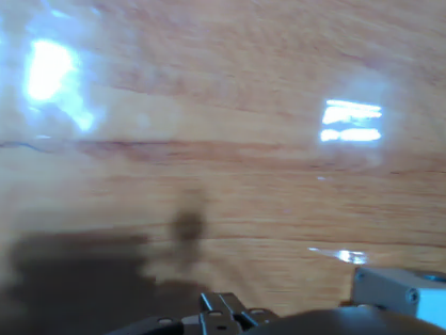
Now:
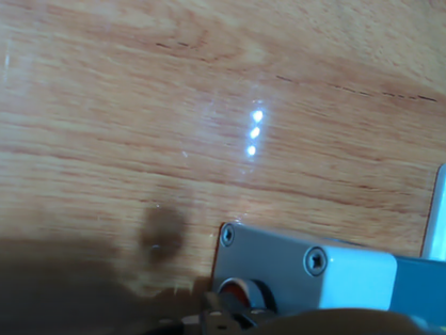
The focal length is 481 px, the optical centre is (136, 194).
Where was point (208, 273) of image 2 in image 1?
[348, 299]
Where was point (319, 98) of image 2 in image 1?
[421, 181]
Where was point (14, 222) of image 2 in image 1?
[235, 275]
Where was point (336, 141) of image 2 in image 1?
[435, 207]
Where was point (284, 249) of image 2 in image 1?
[397, 290]
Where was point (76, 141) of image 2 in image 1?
[266, 228]
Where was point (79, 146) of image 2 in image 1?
[268, 230]
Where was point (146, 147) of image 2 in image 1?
[306, 226]
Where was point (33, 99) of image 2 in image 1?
[243, 208]
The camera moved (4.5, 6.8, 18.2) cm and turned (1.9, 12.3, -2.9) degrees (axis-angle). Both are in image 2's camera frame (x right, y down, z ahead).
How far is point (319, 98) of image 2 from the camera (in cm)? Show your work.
In image 1: (421, 181)
Lens distortion: small
Without the rotation = (421, 181) rotated by (-1.9, -12.3, 2.9) degrees = (295, 208)
Disparity in y = 208 - 98 = 110 px
Pixels from centre = 208 - 194 = 14 px
Depth = (focal length * move down - pixels from centre * move ahead) / disparity = (481 * 6.8 - 14 * 18.2) / 110 = (3270.8 - 254.8) / 110 = 3016 / 110 = 27.4 cm
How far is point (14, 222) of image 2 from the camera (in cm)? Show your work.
In image 1: (235, 275)
Lens distortion: small
Without the rotation = (235, 275) rotated by (-1.9, -12.3, 2.9) degrees = (126, 292)
Disparity in x = 126 - 14 = 112 px
Pixels from centre = 126 - 136 = -10 px
Depth = (focal length * move right - pixels from centre * move ahead) / disparity = (481 * 4.5 - (-10) * 18.2) / 112 = (2164.5 - (-182)) / 112 = 2346.5 / 112 = 21.0 cm
